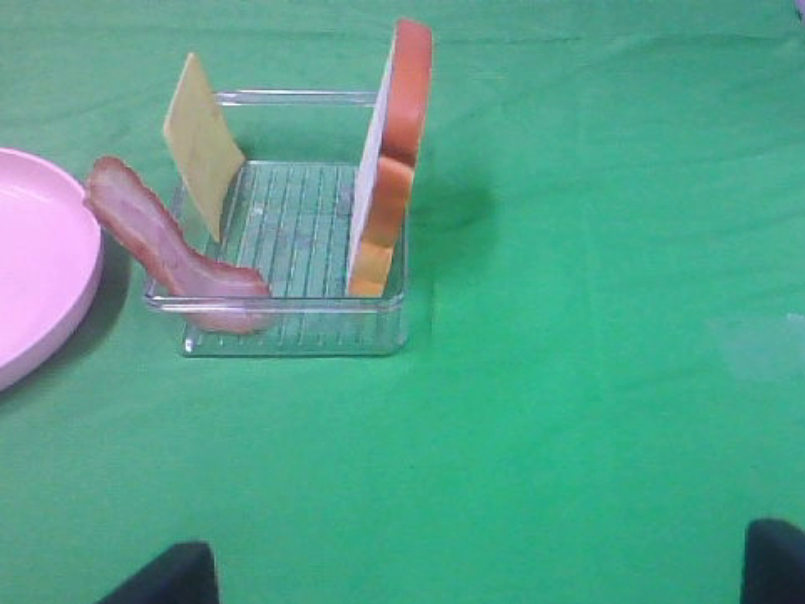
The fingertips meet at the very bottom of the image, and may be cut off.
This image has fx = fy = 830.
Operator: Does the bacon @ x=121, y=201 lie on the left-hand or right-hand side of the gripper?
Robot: left
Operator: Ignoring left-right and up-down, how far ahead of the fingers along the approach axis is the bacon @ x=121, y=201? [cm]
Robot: 32.3
